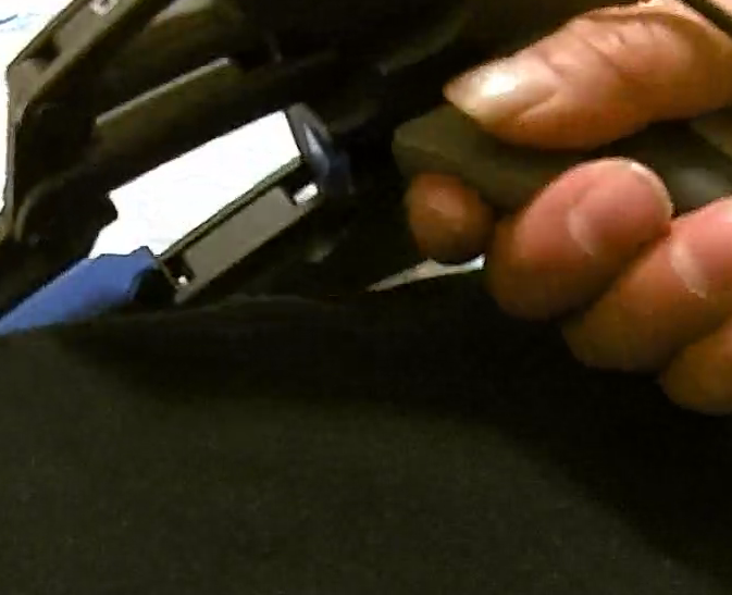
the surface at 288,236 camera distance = 16.7 centimetres
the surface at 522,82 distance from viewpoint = 10.5 centimetres
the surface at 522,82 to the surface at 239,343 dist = 8.1 centimetres
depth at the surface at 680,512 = 13.1 centimetres
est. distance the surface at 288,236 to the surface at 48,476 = 8.2 centimetres
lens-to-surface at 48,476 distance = 11.7 centimetres
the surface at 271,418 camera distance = 13.3 centimetres
